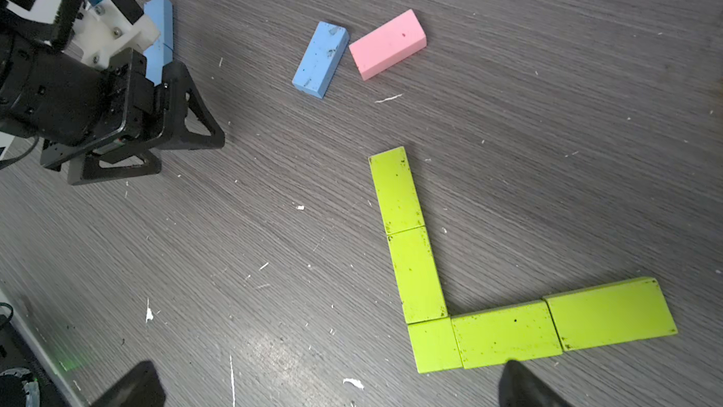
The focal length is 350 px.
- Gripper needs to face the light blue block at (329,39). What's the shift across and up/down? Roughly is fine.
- 1 cm to the left, 5 cm up.
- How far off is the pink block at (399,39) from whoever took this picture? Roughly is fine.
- 29 cm.
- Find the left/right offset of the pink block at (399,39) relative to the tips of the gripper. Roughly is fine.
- 5 cm to the right.
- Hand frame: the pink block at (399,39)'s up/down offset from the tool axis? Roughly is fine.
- 5 cm up.
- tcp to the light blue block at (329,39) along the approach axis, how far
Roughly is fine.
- 27 cm.
